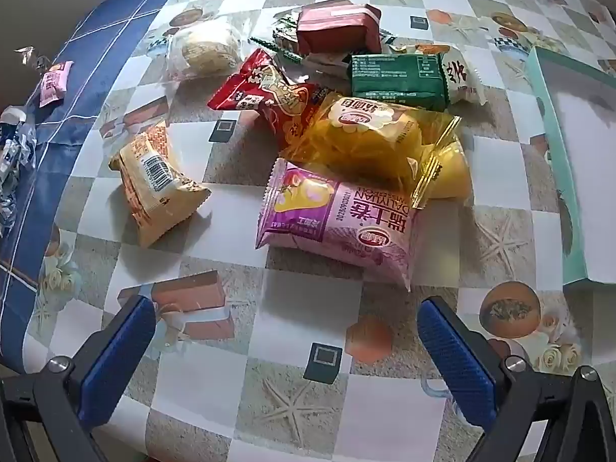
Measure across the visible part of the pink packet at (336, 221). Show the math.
Physical size ≈ 9.6 cm
Endpoints: (264, 201), (414, 243)
Apparent size = √((414 − 264)² + (243 − 201)²) = 156 px
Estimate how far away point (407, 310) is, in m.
0.178
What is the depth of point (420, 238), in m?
0.194
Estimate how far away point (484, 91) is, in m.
0.225
